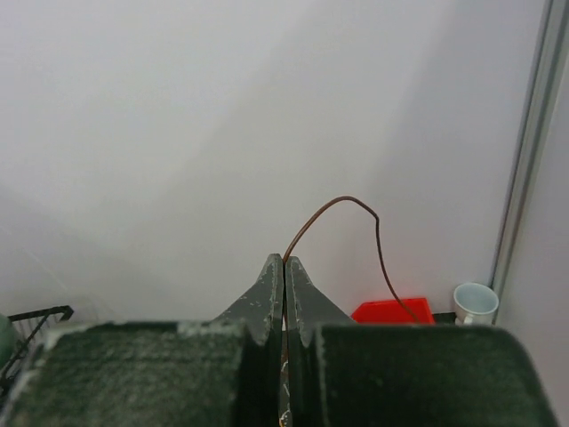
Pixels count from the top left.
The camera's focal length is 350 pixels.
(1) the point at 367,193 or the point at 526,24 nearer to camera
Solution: The point at 526,24.
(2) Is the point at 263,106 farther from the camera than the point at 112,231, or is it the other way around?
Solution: The point at 112,231.
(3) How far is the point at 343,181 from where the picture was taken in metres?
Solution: About 0.635 m.
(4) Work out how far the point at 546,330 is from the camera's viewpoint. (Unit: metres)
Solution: About 0.612 m.
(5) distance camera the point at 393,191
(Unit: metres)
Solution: About 0.646 m.
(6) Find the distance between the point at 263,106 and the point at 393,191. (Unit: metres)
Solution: About 0.282 m.
